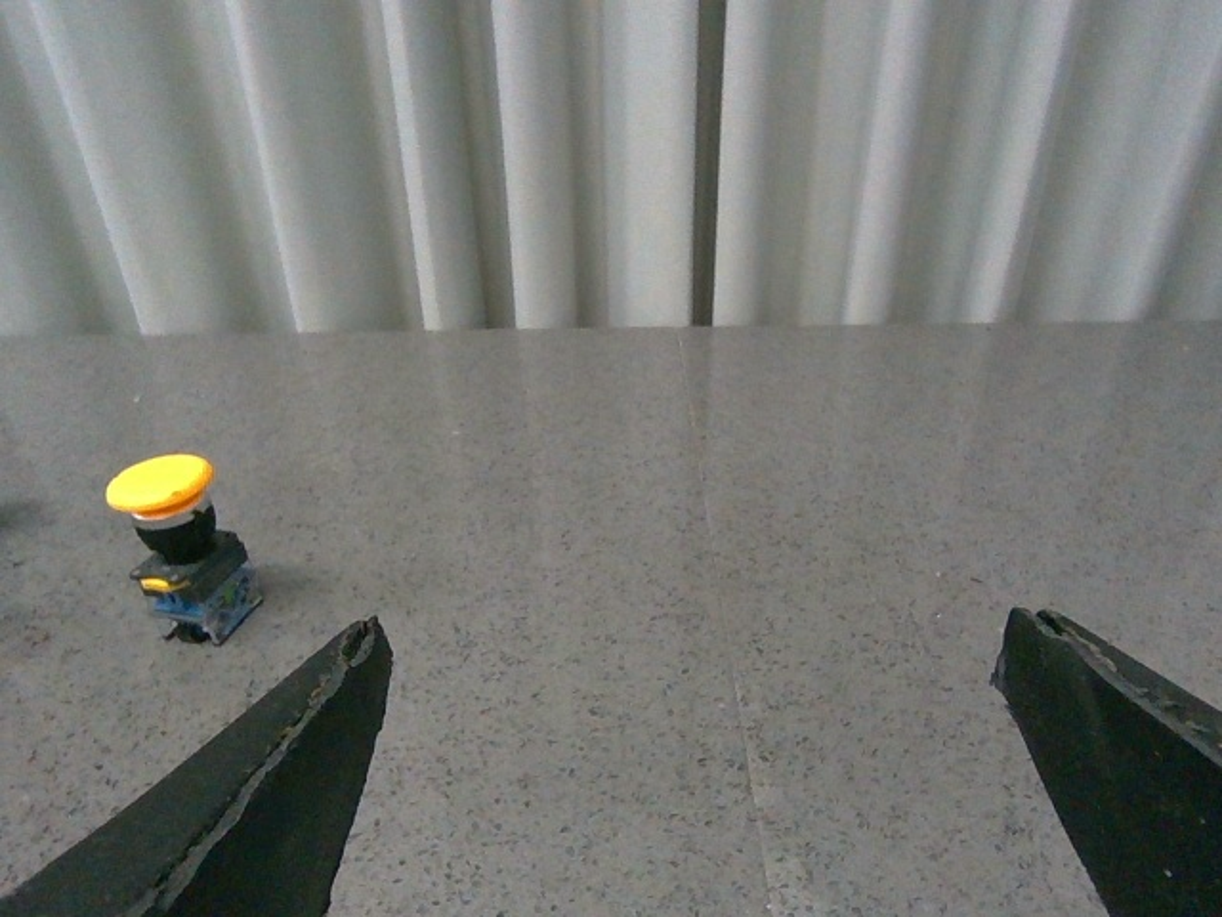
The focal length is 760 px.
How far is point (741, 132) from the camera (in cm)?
61.0
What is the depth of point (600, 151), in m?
0.650
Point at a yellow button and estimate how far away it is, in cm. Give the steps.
Position in the image: (163, 486)
Endpoints: (109, 485), (207, 485)
Size in the image = 207 − 109 = 98 px
Physical size ≈ 3.7 cm
Depth = focal length × physical size / size in the image = 760 × 3.7 / 98 = 28.7 cm
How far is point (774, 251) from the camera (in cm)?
66.9
